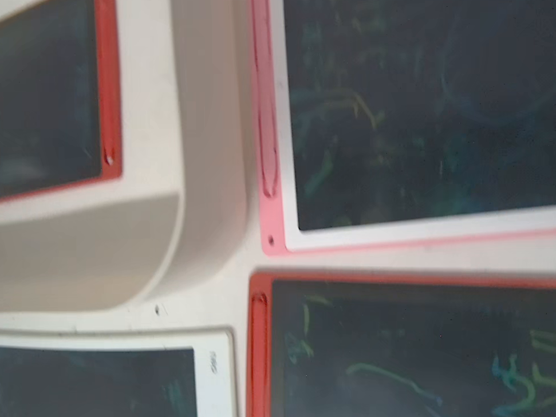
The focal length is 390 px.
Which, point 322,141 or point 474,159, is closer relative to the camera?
point 474,159

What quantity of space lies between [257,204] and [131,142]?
0.346 ft

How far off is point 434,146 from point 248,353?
0.486ft

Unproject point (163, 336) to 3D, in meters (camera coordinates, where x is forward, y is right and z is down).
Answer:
(0.246, -0.075, 0.079)

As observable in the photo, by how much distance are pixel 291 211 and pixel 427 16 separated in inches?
4.70

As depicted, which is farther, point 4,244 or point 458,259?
point 4,244

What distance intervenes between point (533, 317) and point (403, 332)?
0.189 feet

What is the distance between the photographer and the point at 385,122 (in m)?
0.21

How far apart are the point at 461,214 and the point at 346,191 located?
0.06m

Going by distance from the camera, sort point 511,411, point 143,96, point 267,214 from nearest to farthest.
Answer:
1. point 511,411
2. point 267,214
3. point 143,96

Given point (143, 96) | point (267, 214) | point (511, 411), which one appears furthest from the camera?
point (143, 96)

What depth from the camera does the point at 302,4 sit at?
0.771ft

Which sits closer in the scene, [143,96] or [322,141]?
[322,141]

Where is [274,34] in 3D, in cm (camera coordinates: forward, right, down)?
(23.9, -0.2, -9.8)

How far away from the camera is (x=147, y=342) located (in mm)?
250

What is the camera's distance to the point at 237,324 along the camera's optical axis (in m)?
0.23

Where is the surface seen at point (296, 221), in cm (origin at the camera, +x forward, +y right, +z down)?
(22.3, 1.1, 0.8)

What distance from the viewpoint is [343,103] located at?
221mm

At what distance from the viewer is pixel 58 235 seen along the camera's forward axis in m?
0.28

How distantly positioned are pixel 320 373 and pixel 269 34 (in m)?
0.19

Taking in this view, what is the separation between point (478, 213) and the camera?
0.19 metres

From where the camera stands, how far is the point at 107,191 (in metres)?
0.27

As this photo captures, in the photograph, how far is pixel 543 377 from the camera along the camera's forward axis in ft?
0.58
